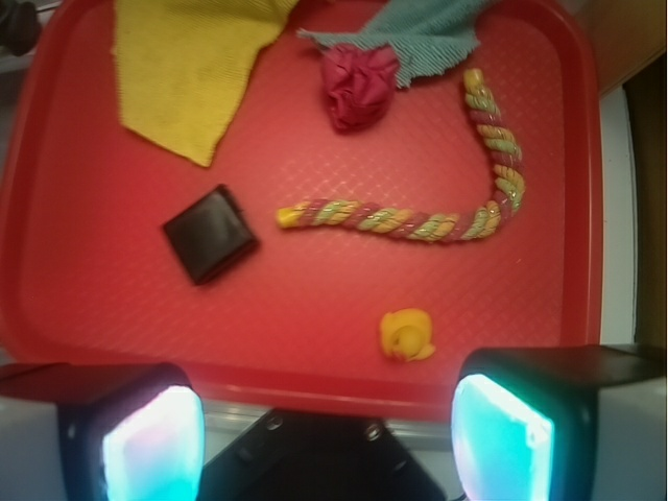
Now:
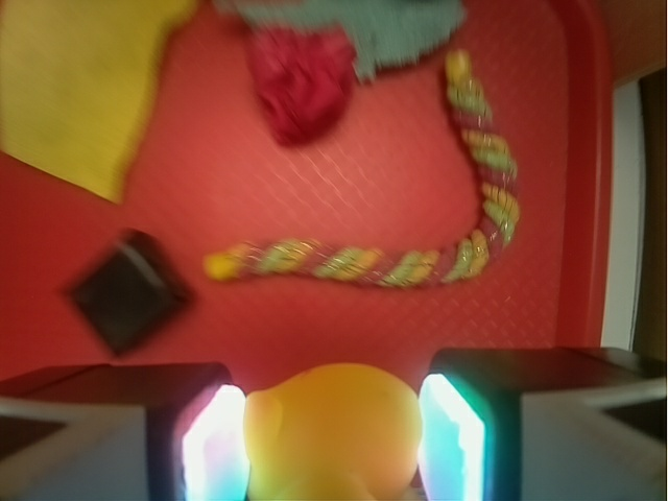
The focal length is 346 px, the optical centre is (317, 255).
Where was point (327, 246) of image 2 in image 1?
[370, 205]
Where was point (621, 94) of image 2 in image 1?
[608, 101]
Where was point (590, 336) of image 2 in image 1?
[591, 298]
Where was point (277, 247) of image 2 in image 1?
[332, 203]
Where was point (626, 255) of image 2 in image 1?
[622, 233]
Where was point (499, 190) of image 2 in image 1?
[507, 168]
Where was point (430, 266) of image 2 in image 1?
[452, 223]
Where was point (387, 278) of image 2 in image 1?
[417, 231]
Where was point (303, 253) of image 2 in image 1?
[352, 207]
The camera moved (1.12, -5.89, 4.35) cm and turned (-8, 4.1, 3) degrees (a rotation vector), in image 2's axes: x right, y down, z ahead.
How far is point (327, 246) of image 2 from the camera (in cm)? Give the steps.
Match in image 1: (370, 205)
Lens distortion: small
With the camera's turn undone = (370, 205) rotated by (8, -4.1, -3) degrees = (342, 153)
Shift in y = 153 - 246 = -93 px
Pixels from centre = 153 - 255 = -102 px
Depth = (focal length * move down - pixels from centre * move ahead) / shift = (346 * (-5.89) - (-102) * 4.35) / (-93) = (-2037.94 - (-443.7)) / (-93) = -1594.24 / (-93) = 17.1 cm
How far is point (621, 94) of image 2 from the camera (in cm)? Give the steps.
Match in image 1: (608, 101)
Lens distortion: too large to triangulate
Depth by eye ≈ 18.7 cm
